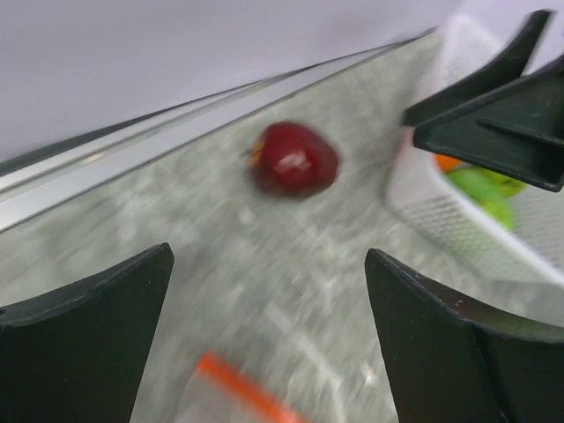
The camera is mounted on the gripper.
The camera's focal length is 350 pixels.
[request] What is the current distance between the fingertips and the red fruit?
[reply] About 17.5 centimetres from the red fruit.
